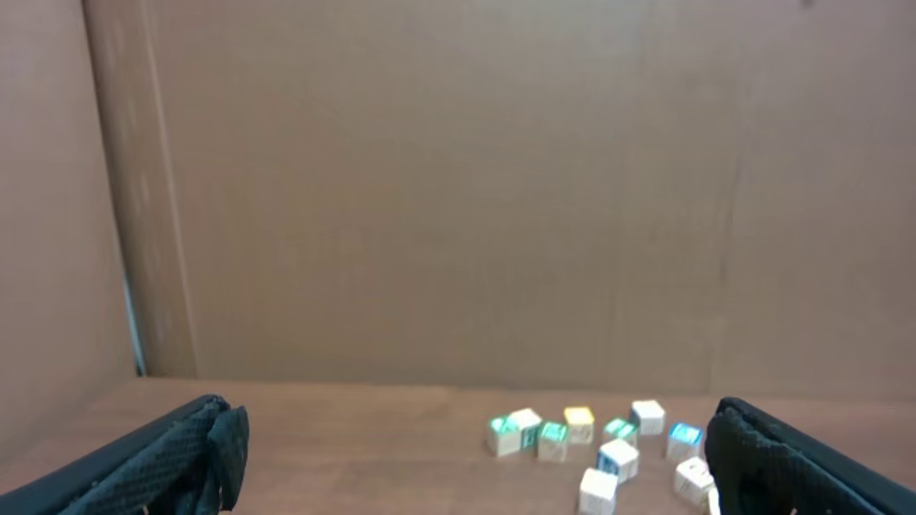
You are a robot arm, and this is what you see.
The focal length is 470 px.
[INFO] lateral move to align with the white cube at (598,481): 13.7 centimeters right
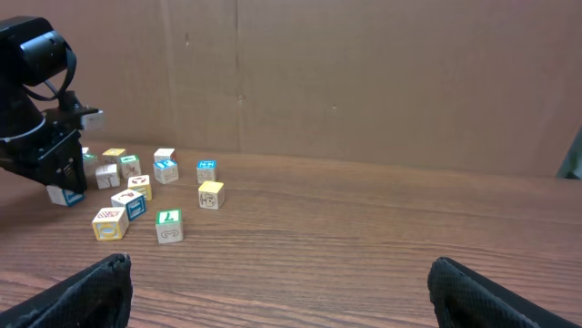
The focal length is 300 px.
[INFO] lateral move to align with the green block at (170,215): 15.4 centimeters left
